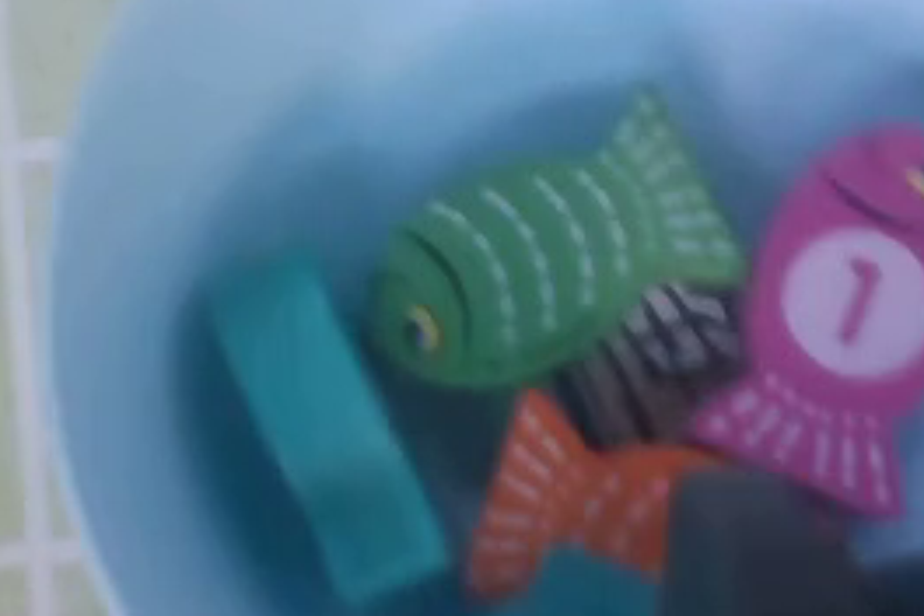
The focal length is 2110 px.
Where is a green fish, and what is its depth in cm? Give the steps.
Pixel: (523, 264)
Edge pixels: (380, 349), (703, 180)
Span in pixels = √((703 - 380)² + (349 - 180)²) = 365 px
True span ≈ 4.0 cm
Depth = focal length · true span / span in pixels = 2110 · 4.0 / 365 = 23.1 cm
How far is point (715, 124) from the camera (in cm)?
24.3
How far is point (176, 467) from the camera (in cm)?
22.6
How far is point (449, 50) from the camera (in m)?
0.249
